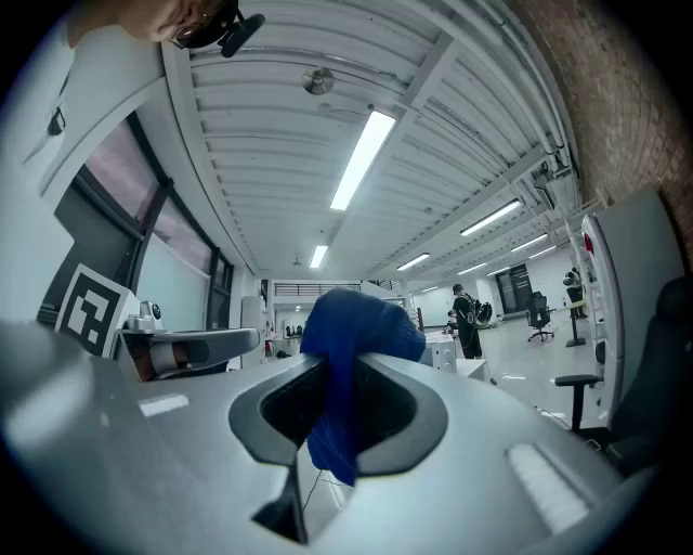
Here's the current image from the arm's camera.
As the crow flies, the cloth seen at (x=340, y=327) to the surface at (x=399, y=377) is 0.05 m.
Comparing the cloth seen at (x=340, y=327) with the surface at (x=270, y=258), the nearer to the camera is the cloth seen at (x=340, y=327).
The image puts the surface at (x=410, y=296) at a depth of 5.01 m.
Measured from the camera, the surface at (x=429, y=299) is 4.95 m away.
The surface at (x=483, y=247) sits 3.48 m from the camera.
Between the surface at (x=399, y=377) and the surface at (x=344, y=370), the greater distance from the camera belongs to the surface at (x=344, y=370).
